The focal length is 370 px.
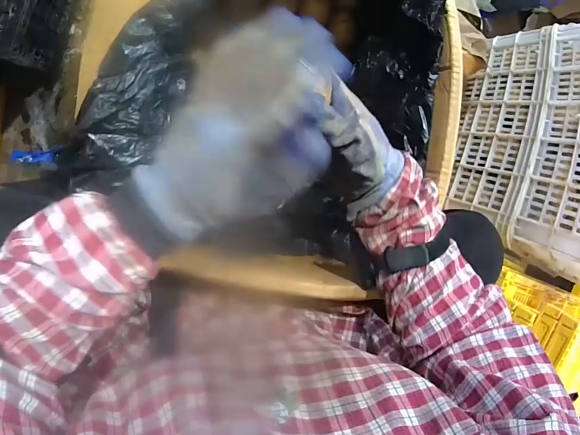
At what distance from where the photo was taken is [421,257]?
0.32m

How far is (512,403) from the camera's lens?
0.19 m

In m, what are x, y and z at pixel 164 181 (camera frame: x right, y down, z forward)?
(-0.083, -0.023, 0.231)

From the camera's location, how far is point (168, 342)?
1.176 ft

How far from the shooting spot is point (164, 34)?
0.908 feet

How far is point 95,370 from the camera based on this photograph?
0.29 metres

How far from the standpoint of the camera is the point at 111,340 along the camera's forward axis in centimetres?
31.0

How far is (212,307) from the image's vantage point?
39.9 cm

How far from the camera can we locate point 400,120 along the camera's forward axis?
0.47 m

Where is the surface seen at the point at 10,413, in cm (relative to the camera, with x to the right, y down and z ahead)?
(-16.1, 12.8, 14.8)

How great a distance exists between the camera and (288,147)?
0.21 m
